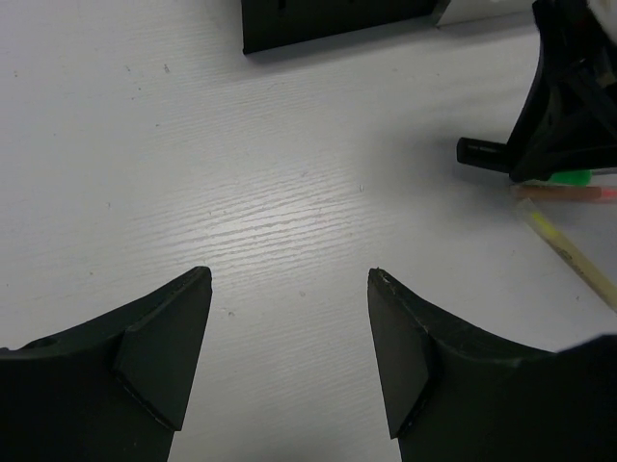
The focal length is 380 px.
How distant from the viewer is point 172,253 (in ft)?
0.922

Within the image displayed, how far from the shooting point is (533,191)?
1.068 ft

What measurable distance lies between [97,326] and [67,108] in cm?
28.3

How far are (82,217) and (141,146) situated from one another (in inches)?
2.75

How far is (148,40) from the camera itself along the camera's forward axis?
0.322 metres

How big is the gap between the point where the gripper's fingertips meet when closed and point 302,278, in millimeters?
139

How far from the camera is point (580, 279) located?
0.311 meters

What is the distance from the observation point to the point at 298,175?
0.307m

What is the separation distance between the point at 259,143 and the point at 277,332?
0.151 metres

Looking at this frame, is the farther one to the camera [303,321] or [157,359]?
[303,321]

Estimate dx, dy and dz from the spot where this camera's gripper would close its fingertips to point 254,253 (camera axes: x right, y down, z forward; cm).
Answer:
(-3.0, -0.2, 13.8)

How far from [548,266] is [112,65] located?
0.399 m

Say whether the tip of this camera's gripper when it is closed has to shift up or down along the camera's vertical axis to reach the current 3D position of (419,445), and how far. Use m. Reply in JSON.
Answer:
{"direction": "down", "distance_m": 0.031}

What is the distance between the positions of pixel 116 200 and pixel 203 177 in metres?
0.068

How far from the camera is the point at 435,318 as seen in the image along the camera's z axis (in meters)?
0.093

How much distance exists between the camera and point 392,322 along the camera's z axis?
0.107 metres

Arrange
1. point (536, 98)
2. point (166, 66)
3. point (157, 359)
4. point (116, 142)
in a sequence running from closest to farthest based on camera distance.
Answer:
point (157, 359) → point (536, 98) → point (116, 142) → point (166, 66)

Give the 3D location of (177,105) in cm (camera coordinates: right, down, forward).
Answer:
(-10.2, -10.7, 31.1)

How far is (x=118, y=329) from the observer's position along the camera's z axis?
84 millimetres

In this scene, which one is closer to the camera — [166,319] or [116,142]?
[166,319]

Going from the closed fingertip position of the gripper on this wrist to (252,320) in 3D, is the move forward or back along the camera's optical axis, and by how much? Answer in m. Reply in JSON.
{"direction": "forward", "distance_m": 0.126}

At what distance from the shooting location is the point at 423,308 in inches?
3.93

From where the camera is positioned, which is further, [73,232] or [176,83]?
[176,83]

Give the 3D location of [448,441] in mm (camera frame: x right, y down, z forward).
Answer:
(28, 40, 72)

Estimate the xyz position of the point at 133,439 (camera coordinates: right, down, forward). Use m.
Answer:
(-0.038, 0.046, 0.085)

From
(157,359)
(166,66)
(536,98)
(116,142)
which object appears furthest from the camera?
(166,66)

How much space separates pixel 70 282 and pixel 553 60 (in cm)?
33.5
